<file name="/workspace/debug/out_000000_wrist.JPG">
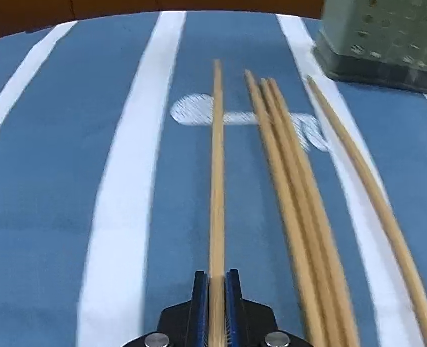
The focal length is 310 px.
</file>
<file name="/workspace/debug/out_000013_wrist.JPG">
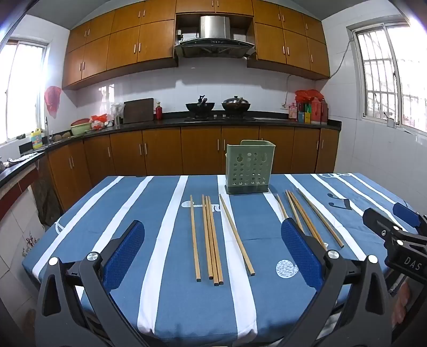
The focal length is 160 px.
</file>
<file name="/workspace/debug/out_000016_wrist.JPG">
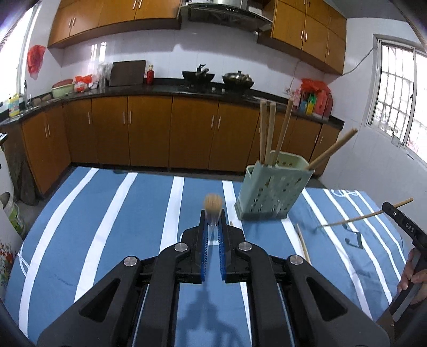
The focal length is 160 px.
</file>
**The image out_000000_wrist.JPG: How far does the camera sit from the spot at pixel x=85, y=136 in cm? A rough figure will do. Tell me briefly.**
Estimated at 19 centimeters.

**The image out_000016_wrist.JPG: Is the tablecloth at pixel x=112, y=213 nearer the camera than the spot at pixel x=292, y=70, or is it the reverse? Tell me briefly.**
The tablecloth at pixel x=112, y=213, it seems.

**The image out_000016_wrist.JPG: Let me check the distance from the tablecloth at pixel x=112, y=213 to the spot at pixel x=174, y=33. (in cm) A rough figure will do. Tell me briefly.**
About 189 centimeters apart.

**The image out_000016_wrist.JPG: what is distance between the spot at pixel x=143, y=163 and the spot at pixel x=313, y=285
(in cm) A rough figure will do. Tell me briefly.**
Around 159 centimeters, point to point.

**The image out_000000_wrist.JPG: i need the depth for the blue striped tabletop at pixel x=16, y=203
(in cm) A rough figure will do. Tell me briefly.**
It's 15 centimeters away.

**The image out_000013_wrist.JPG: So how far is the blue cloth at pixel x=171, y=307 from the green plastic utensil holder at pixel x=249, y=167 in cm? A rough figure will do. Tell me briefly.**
It comes to 38 centimeters.

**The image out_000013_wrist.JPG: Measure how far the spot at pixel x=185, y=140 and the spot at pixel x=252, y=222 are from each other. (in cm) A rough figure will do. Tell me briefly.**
Estimated: 129 centimeters.

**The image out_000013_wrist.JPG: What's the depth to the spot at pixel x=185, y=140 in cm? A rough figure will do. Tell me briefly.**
Roughly 152 centimeters from the viewpoint.

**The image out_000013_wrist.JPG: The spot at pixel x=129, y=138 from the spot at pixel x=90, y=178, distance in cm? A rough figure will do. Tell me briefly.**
Roughly 73 centimeters in a straight line.

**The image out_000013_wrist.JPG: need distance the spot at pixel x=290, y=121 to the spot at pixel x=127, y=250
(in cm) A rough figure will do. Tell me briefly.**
Roughly 192 centimeters.

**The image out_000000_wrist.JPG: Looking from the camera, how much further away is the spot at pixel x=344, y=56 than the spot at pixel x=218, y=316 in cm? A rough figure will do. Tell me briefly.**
Depth difference is 11 centimeters.

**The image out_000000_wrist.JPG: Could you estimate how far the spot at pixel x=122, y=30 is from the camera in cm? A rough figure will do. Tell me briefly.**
Depth: 29 centimeters.

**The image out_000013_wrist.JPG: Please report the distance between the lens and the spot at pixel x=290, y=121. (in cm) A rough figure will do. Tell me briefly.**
The camera is 165 centimeters from the spot at pixel x=290, y=121.

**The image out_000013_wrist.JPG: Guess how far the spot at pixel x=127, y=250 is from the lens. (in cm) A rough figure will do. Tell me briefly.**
About 8 centimeters from the camera.

